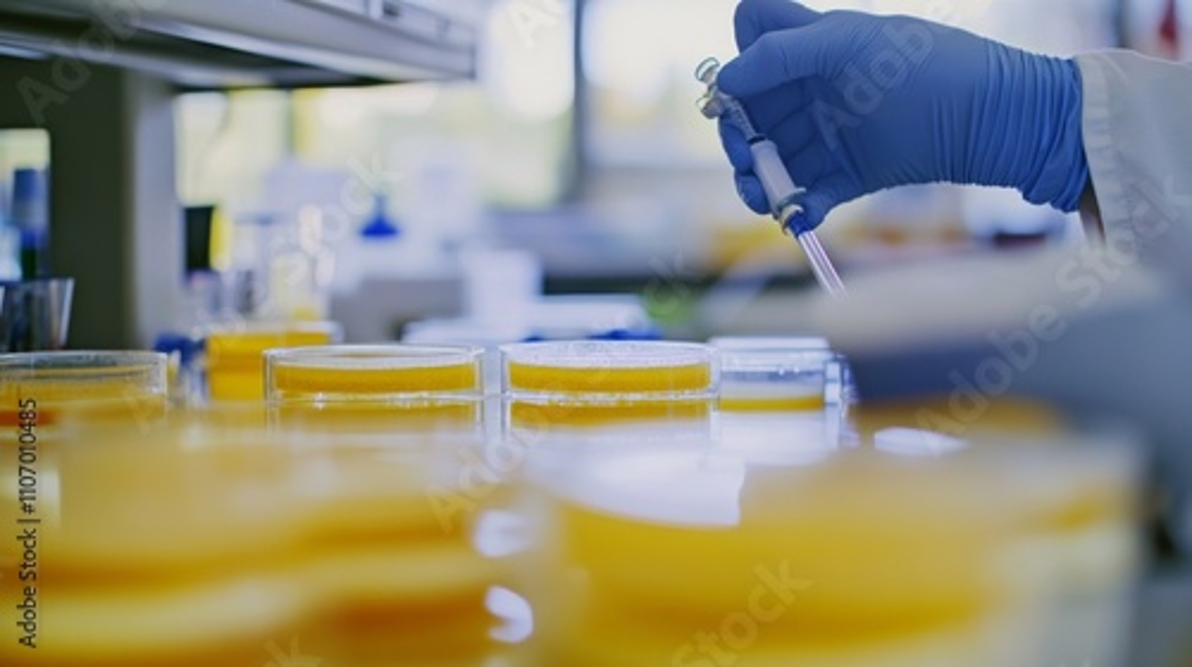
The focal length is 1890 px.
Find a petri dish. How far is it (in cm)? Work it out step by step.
Position in the image: (375, 389)
Opposite edges: (265, 389), (482, 387)
Apparent size = sqrt((482 - 265)^2 + (389 - 387)^2) = 217 px
Real size ≈ 9.1 cm
Distance from the camera = focal length * real size / apparent size = 1890 * 9.1 / 217 = 79.3 cm
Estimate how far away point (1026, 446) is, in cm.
58.3
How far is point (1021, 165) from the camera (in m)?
1.066
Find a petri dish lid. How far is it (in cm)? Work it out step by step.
Position in the image: (373, 370)
Opposite edges: (265, 375), (480, 368)
Apparent size = sqrt((480 - 265)^2 + (375 - 368)^2) = 215 px
Real size ≈ 9.0 cm
Distance from the camera = focal length * real size / apparent size = 1890 * 9.0 / 215 = 79.1 cm
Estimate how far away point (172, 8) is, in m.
0.936
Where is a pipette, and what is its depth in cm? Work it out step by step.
Position in the image: (771, 177)
Opposite edges: (702, 63), (842, 294)
Apparent size = sqrt((842 - 702)^2 + (294 - 63)^2) = 270 px
Real size ≈ 14.0 cm
Distance from the camera = focal length * real size / apparent size = 1890 * 14.0 / 270 = 98.0 cm
